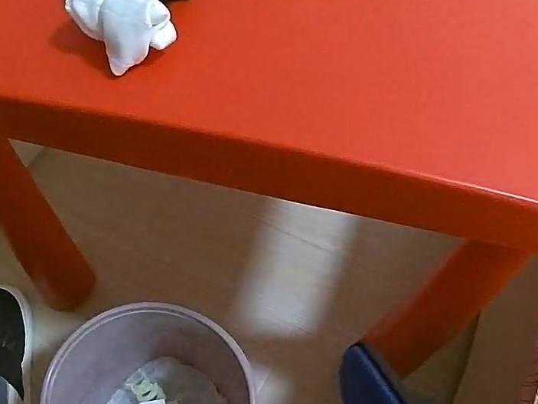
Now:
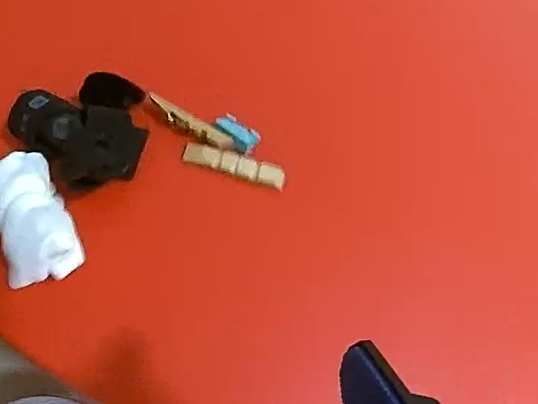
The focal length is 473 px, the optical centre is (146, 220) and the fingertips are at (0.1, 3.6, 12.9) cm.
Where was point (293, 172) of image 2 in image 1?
out of view
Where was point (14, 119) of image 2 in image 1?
out of view
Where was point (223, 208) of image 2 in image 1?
[269, 5]
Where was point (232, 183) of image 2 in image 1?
out of view
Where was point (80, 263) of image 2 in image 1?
[174, 38]
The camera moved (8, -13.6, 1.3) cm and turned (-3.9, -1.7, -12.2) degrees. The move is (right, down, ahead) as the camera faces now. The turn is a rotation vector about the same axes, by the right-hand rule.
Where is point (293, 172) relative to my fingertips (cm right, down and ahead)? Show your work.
In image 1: out of view, so can't triangulate
Depth by eye ≈ 26.7 cm
Right of the camera ≈ 8.6 cm
Down from the camera ≈ -2.8 cm
From the fingertips = (right, down, depth) − fingertips = (8.6, -2.8, 26.7) − (0.1, 3.6, 12.9) = (8.5, -6.4, 13.8) cm
Between the fingers? no
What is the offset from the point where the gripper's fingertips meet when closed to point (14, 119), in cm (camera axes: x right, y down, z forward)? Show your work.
In image 1: out of view, so can't triangulate
Depth by eye ≈ 26.2 cm
Right of the camera ≈ -7.6 cm
Down from the camera ≈ -5.8 cm
From the fingertips = (right, down, depth) − fingertips = (-7.6, -5.8, 26.2) − (0.1, 3.6, 12.9) = (-7.7, -9.4, 13.3) cm
Between the fingers? no
